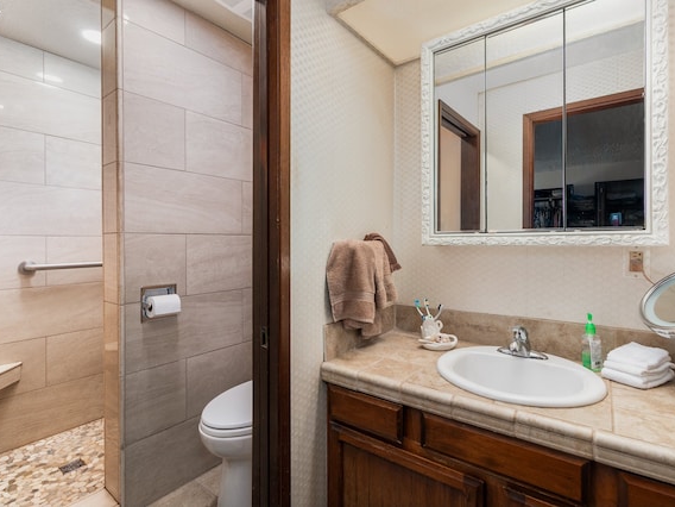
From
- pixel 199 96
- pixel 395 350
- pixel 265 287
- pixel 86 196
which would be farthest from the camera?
pixel 86 196

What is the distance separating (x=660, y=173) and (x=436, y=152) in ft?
2.44

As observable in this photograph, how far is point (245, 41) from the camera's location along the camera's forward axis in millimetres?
2046

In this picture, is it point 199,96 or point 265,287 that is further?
point 199,96

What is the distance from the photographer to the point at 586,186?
4.16ft

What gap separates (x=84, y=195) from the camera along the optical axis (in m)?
2.23

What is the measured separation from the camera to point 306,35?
125cm

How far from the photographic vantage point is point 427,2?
137 cm

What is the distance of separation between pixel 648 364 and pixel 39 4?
287 centimetres

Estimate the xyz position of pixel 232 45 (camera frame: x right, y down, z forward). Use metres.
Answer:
(-0.60, -1.18, 1.99)

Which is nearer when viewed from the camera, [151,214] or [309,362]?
[309,362]

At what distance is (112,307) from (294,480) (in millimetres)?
1078

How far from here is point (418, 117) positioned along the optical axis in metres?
1.70

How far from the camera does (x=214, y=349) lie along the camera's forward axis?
1937mm

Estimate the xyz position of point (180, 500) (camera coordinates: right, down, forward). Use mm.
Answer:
(-777, 1213, 1710)

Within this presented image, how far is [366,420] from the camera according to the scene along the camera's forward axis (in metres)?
1.17

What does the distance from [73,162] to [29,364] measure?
4.07 feet

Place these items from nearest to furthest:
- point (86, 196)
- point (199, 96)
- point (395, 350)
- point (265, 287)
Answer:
point (265, 287) < point (395, 350) < point (199, 96) < point (86, 196)

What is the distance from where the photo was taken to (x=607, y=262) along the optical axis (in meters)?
1.28

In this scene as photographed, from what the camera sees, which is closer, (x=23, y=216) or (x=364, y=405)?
(x=364, y=405)

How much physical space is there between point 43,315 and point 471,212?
2447mm

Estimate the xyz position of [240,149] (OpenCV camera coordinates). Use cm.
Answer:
(-57, -61, 204)

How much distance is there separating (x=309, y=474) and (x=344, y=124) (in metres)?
1.33
